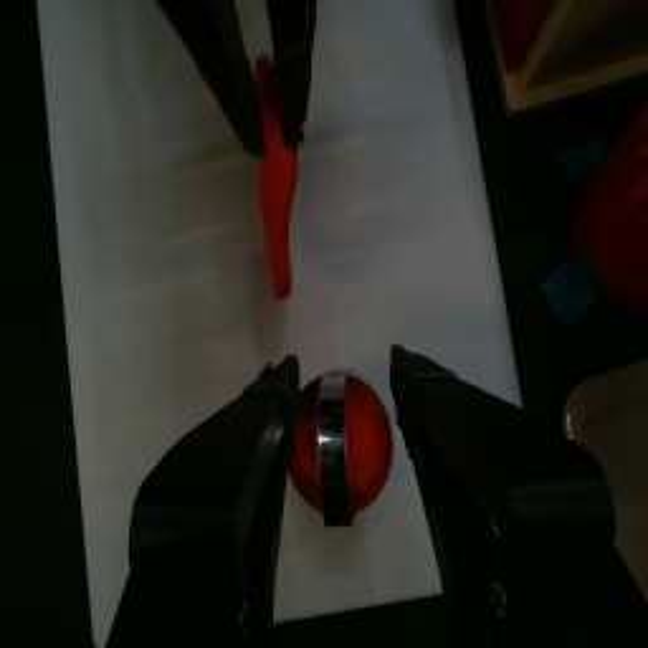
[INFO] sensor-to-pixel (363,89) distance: 236mm
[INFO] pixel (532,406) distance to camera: 218mm
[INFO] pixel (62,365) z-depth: 249mm
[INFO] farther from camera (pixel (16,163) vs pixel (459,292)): pixel (16,163)
